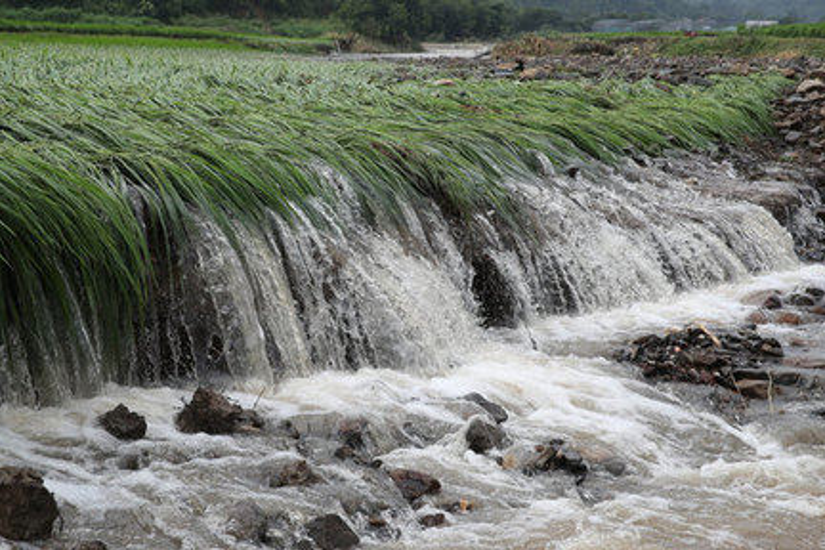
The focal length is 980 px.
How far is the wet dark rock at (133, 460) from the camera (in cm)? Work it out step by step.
Opposite edges: (117, 464), (149, 459)
Real size: about 13.7 cm
Apparent size = sqrt((149 - 117)^2 + (464 - 459)^2) = 32 px
Depth = focal length * real size / apparent size = 980 * 13.7 / 32 = 419.6 cm
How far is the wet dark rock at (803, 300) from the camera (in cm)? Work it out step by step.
Opposite edges: (789, 299), (815, 301)
Real size: about 20.6 cm
Apparent size = sqrt((815 - 789)^2 + (301 - 299)^2) = 26 px
Depth = focal length * real size / apparent size = 980 * 20.6 / 26 = 776.5 cm
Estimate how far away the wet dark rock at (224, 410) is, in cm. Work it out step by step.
Opposite edges: (175, 417), (265, 423)
Real size: about 40.9 cm
Apparent size = sqrt((265 - 175)^2 + (423 - 417)^2) = 90 px
Depth = focal length * real size / apparent size = 980 * 40.9 / 90 = 445.4 cm
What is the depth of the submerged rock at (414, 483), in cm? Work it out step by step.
Opposite edges: (393, 484), (441, 484)
Real size: about 19.7 cm
Apparent size = 441 - 393 = 48 px
Depth = focal length * real size / apparent size = 980 * 19.7 / 48 = 402.2 cm
